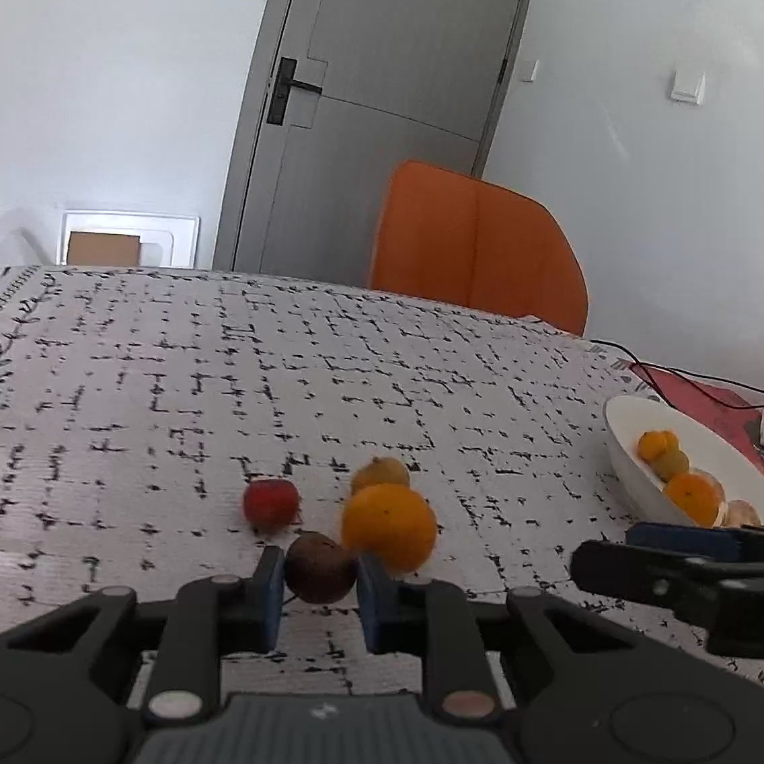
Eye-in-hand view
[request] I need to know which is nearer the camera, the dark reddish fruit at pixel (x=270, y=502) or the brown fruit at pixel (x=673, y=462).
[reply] The dark reddish fruit
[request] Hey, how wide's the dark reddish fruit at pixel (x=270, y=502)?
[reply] 2.3 cm
